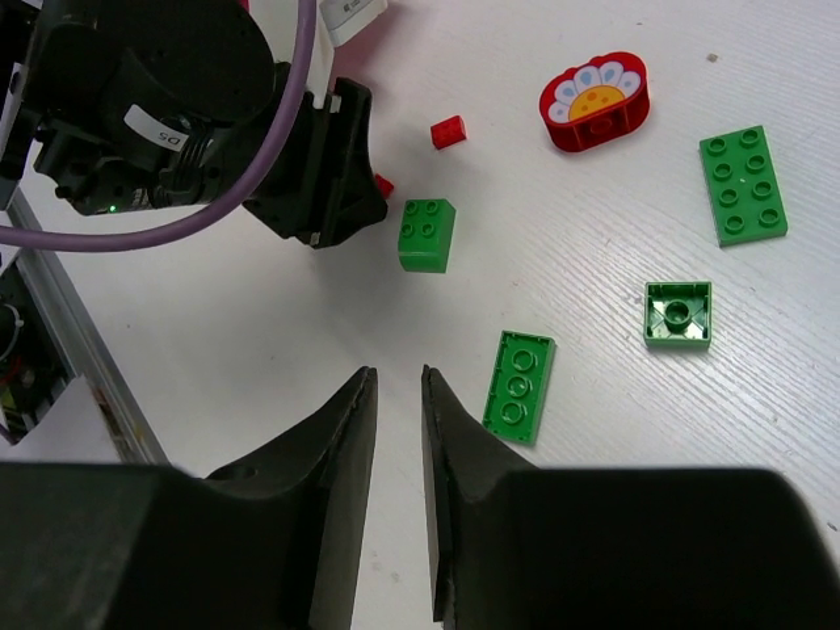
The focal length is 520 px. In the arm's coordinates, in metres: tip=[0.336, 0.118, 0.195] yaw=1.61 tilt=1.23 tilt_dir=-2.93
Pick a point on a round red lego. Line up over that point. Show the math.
Round red lego: at (596, 101)
Spot straight below the gripper: (537, 431)
Gap right in the image ≈ 0.054 m
Gap up in the image ≈ 0.188 m
Image right, in the arm's axes = (cos(yaw), sin(yaw)) = (cos(1.61), sin(1.61)) = (-0.039, 0.999)
Image up, in the arm's axes = (-sin(yaw), cos(yaw)) = (-0.999, -0.039)
Move = gap right × image right + gap up × image up = 0.054 × (-0.039, 0.999) + 0.188 × (-0.999, -0.039) = (-0.190, 0.047) m
Target = tip + move = (0.336, 0.118) + (-0.190, 0.047) = (0.146, 0.165) m
Length of the move = √((-0.190)² + 0.047²) = 0.196 m
Lined up already (within 0.02 m)? 0.196 ≥ 0.02, so no
